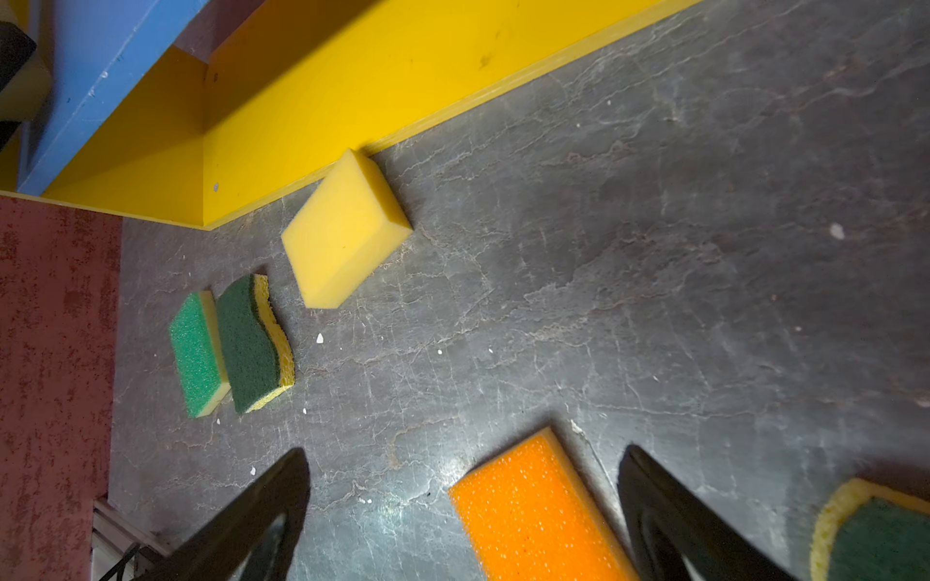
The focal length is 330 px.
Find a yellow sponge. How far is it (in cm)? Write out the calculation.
Location: (350, 224)
Edge pixels: (295, 276), (387, 184)
Size in pixels = √((387 - 295)² + (276 - 184)²) = 130 px
True size ≈ 10.0 cm
Distance = focal length × true size / size in pixels = 330 × 10.0 / 130 = 25.4 cm
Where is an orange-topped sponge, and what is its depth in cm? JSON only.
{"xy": [537, 529], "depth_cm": 16.7}
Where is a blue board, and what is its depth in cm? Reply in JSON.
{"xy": [104, 41], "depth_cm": 16.8}
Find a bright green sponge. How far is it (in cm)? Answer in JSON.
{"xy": [195, 331], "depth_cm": 36.1}
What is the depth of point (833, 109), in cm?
13.7
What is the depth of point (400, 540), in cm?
23.3
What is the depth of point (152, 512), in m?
0.433
